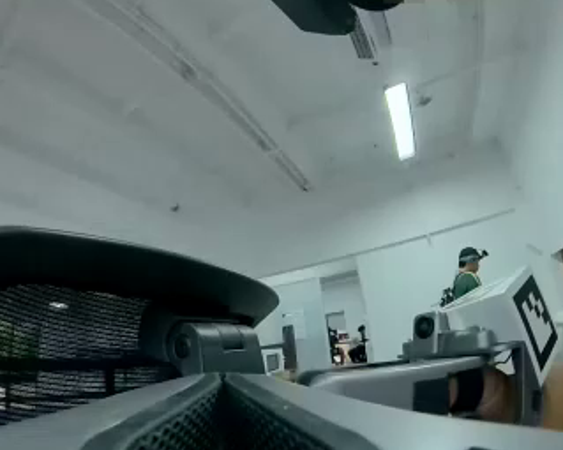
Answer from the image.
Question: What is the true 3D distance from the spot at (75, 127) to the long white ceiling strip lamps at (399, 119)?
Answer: approx. 14.1 ft

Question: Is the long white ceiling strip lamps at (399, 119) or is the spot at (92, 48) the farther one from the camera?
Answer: the long white ceiling strip lamps at (399, 119)

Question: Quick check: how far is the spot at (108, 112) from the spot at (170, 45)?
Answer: approx. 4.6 ft

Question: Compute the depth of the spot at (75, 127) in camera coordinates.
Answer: approx. 9.7 ft

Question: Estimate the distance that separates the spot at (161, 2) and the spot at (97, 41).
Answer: approx. 2.7 ft

